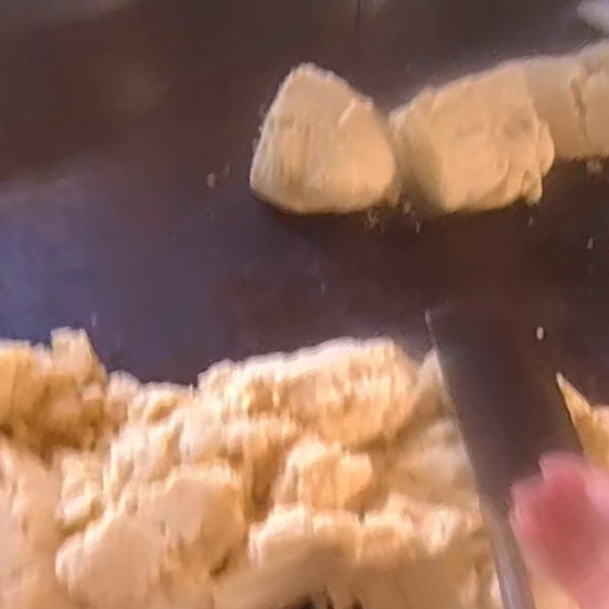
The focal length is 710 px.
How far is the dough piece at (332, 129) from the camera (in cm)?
90.6
